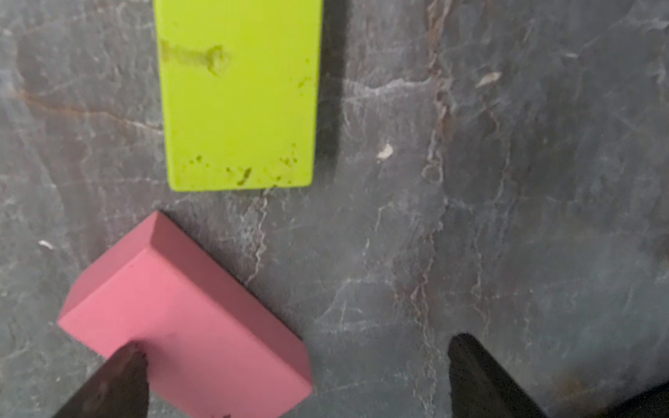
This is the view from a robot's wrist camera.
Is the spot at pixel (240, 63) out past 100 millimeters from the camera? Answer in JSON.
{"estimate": false}
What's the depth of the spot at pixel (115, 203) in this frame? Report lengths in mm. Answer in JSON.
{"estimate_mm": 94}
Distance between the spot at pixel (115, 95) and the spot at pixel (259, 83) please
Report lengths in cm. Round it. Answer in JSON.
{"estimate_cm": 3}
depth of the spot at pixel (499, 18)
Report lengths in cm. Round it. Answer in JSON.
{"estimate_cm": 10}
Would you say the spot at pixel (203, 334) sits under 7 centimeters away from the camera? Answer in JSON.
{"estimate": false}
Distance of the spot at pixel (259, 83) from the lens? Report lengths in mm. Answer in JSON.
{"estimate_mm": 74}
